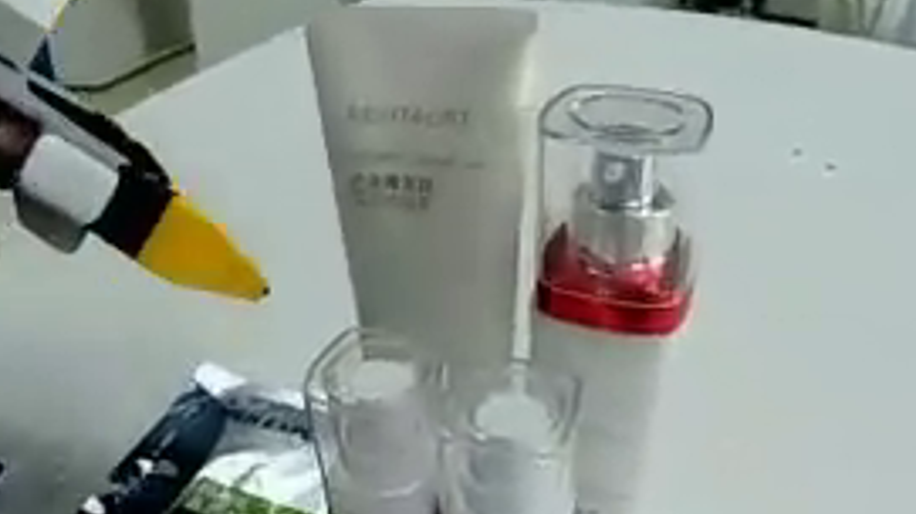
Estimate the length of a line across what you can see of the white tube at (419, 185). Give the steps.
Physical size ≈ 5.0 cm
Endpoints: (336, 185), (522, 185)
Size in the image = 522 - 336 = 186 px
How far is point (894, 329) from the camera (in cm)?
35.5
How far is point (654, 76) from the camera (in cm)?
74.3
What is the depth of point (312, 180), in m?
0.53
